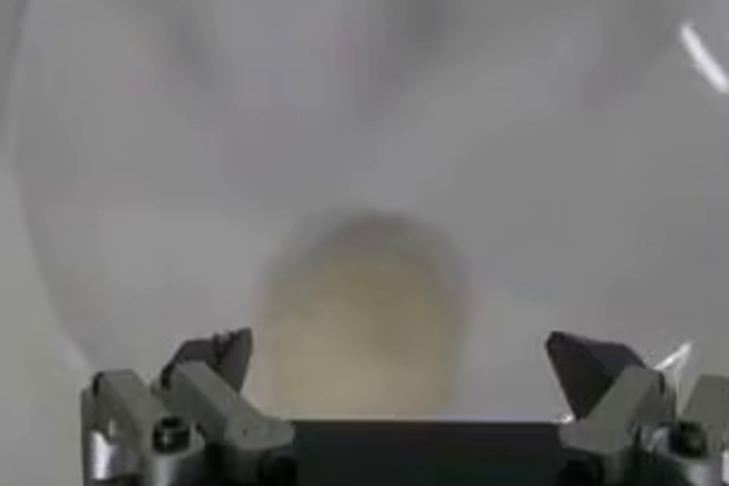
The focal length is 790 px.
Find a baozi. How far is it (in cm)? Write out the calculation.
Position in the image: (363, 294)
Edges: (256, 316), (465, 316)
Apparent size = 465 - 256 = 209 px
Actual size ≈ 9.2 cm
Depth = focal length * actual size / apparent size = 790 * 9.2 / 209 = 34.8 cm
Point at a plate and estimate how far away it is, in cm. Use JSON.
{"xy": [382, 32], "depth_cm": 33.4}
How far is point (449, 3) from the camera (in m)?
0.34
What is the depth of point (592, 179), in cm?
35.6
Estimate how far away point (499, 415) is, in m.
0.35
